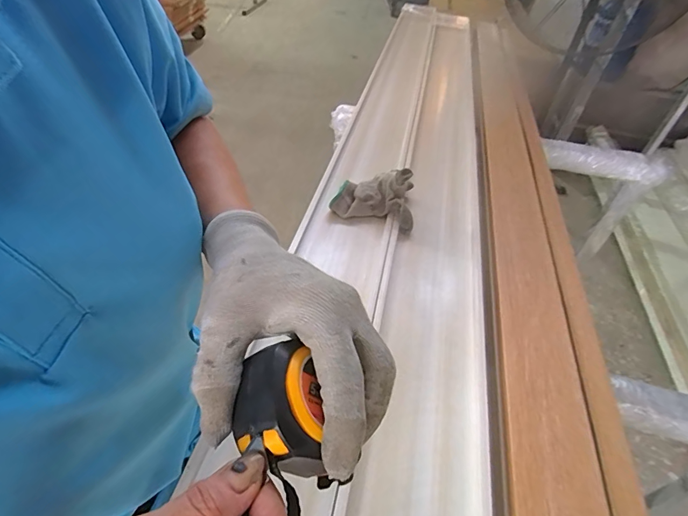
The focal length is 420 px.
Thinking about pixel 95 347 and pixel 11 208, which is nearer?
pixel 11 208

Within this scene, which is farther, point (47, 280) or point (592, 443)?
point (592, 443)

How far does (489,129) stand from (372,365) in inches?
33.05

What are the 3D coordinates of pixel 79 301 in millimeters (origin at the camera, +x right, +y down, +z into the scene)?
(-123, 21, 186)

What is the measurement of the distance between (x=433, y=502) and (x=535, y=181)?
23.77 inches

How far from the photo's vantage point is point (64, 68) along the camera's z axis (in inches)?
7.06

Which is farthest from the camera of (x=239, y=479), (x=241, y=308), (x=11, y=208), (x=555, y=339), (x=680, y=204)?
(x=680, y=204)

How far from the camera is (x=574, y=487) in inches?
14.81

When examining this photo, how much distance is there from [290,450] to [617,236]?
2116 mm

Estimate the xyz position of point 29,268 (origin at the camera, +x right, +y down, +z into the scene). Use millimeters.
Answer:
(-128, 4, 162)

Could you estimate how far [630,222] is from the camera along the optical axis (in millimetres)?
1853

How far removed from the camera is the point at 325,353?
7.86 inches

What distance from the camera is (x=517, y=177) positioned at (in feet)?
2.575

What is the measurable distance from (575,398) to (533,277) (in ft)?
0.568

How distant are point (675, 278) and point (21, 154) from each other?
197.3 cm

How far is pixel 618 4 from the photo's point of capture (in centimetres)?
192.2

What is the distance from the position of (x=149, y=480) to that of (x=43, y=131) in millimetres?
230

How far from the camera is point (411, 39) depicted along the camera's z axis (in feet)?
4.680

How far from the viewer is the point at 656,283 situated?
1652 mm

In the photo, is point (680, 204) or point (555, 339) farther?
point (680, 204)

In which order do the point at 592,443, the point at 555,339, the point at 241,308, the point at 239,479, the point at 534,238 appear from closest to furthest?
1. the point at 239,479
2. the point at 241,308
3. the point at 592,443
4. the point at 555,339
5. the point at 534,238

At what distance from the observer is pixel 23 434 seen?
0.526 feet

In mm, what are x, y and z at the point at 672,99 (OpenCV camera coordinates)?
(1608, -777, 2226)
